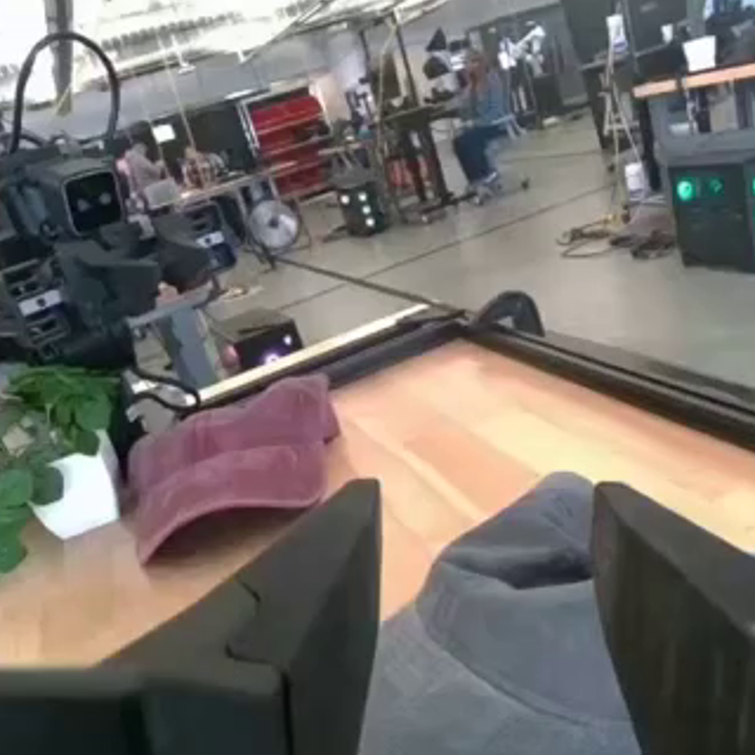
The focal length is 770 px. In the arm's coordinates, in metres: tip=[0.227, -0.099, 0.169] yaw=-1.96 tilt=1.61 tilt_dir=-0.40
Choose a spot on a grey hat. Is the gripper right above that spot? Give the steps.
Grey hat: at (529, 628)
Where the gripper would land: below the picture
Gap right in the picture ≈ -0.003 m
Gap up in the picture ≈ 0.157 m
Picture right, in the arm's axes = (cos(yaw), sin(yaw)) = (cos(-1.96), sin(-1.96)) = (-0.379, -0.925)
Picture up, in the arm's axes = (-sin(yaw), cos(yaw)) = (0.925, -0.379)
Move = gap right · picture right + gap up · picture up = -0.003 · (-0.379, -0.925) + 0.157 · (0.925, -0.379) = (0.146, -0.057) m
Goal = tip + move = (0.227, -0.099) + (0.146, -0.057) = (0.373, -0.156) m
Distance to move = √(0.146² + (-0.057)²) = 0.157 m
Lined up (within 0.02 m)? 0.157 ≥ 0.02, so no
